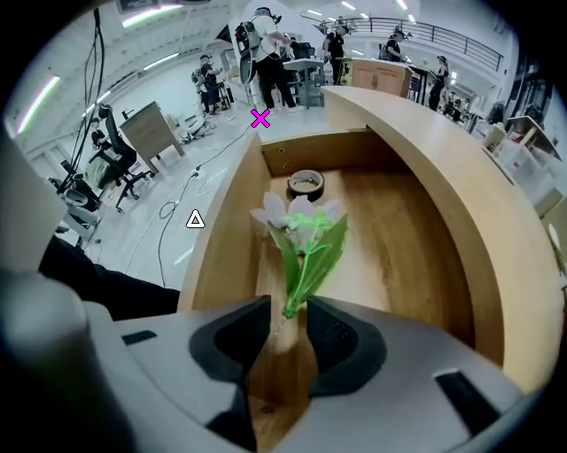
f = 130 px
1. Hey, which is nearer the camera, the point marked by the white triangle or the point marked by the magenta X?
The point marked by the white triangle
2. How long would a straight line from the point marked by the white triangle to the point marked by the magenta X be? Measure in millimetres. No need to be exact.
Approx. 1834 mm
